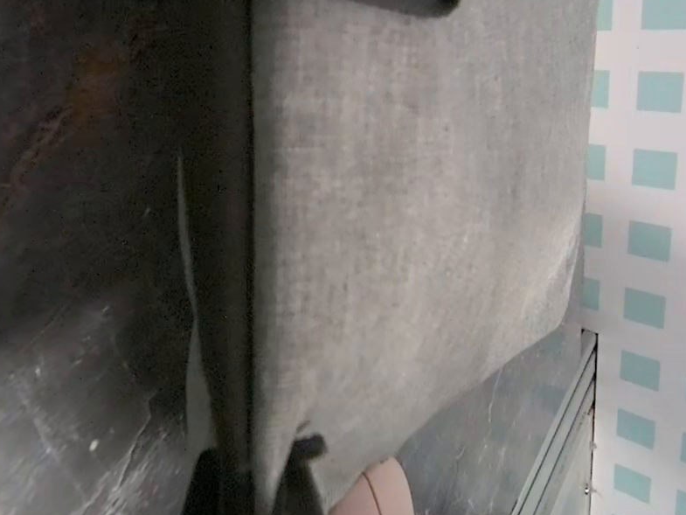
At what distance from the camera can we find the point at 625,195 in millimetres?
539

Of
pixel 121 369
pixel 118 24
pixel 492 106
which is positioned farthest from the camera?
pixel 492 106

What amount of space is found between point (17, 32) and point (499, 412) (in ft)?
1.148

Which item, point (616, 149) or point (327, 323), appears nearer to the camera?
point (327, 323)

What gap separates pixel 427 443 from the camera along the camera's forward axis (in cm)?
29.9

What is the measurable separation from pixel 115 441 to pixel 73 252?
1.77 inches

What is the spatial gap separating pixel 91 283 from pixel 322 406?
5.3 centimetres

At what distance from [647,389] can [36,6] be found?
618mm

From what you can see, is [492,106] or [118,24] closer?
[118,24]

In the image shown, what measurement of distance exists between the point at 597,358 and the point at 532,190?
0.437 meters

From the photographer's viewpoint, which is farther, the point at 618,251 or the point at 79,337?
the point at 618,251

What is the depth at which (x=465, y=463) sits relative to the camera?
1.150 feet

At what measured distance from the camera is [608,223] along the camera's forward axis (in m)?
0.558

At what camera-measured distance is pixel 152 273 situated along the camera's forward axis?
0.134 m

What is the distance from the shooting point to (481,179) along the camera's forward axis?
17.1cm

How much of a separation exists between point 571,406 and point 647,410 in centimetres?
9.8

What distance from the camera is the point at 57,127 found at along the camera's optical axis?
0.105m

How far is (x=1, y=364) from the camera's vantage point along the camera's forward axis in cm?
10.7

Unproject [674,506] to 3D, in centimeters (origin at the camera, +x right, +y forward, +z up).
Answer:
(29.3, 63.8, -20.4)

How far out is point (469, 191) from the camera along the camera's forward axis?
164 millimetres

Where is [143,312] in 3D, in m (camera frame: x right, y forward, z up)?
(-0.047, 0.135, -0.012)

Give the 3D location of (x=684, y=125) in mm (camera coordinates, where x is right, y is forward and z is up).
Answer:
(258, 494, 100)

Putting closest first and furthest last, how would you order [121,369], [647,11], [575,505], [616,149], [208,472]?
[208,472], [121,369], [647,11], [616,149], [575,505]
